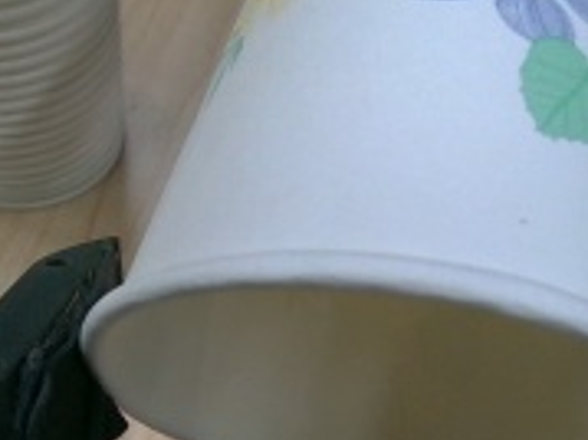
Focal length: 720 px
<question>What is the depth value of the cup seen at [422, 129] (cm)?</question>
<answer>Its depth is about 6.6 cm.</answer>
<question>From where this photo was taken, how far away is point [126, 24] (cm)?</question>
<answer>29.9 cm or so.</answer>
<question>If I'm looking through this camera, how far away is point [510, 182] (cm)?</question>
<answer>It's about 6.3 cm away.</answer>
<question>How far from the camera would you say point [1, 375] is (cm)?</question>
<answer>The camera is 6.8 cm from point [1, 375].</answer>
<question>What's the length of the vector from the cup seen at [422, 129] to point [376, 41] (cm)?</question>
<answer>They're about 1.3 cm apart.</answer>
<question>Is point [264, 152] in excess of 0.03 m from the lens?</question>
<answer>Yes</answer>
